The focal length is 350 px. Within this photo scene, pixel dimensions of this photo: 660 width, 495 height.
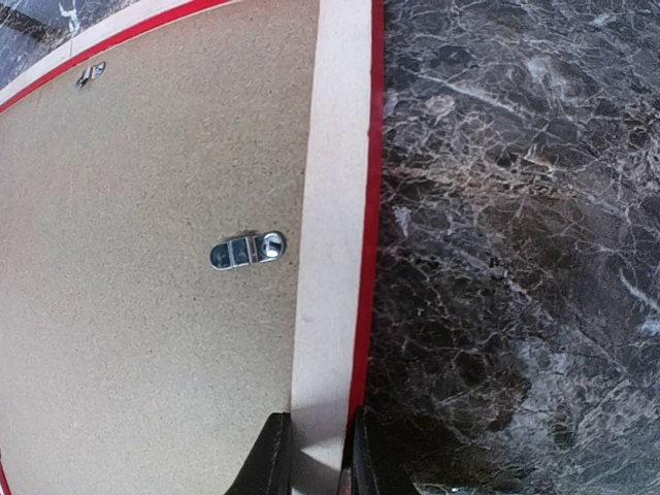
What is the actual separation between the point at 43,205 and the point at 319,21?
160 mm

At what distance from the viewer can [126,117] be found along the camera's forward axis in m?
0.127

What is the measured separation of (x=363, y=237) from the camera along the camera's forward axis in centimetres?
8.7

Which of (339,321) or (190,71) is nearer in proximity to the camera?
(339,321)

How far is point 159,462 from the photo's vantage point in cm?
11.7

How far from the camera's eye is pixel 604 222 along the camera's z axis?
0.079 meters

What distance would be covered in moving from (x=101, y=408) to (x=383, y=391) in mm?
124

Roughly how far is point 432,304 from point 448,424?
0.037 meters

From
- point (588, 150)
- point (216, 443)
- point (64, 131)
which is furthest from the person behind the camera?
point (64, 131)

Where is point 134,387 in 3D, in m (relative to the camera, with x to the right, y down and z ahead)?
(-0.074, 0.055, 0.120)

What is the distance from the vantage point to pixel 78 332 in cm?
13.2

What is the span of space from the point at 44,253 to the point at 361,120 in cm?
16.5

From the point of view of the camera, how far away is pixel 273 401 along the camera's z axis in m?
0.102

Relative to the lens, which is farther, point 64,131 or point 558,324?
point 64,131

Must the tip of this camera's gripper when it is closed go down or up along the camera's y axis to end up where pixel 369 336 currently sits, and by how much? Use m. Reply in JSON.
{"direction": "up", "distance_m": 0.026}

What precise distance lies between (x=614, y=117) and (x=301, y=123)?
0.099 meters

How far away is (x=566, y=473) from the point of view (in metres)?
0.078

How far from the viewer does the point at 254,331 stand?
0.105 meters

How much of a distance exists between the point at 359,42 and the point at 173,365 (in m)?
0.122

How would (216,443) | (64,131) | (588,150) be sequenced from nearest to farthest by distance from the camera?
(588,150), (216,443), (64,131)

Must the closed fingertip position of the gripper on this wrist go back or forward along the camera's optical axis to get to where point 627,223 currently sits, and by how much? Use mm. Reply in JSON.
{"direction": "back", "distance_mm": 17}

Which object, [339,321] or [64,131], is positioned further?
[64,131]

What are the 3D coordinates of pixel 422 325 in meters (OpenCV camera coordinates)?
(0.029, 0.022, 0.096)

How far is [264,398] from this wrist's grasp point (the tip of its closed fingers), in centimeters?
2.1

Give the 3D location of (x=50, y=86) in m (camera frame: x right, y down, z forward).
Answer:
(-0.162, -0.097, 0.153)

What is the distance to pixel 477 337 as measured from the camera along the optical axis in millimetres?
91

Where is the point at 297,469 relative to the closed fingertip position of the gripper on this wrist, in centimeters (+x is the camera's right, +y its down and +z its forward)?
(-0.7, 1.2, -0.6)
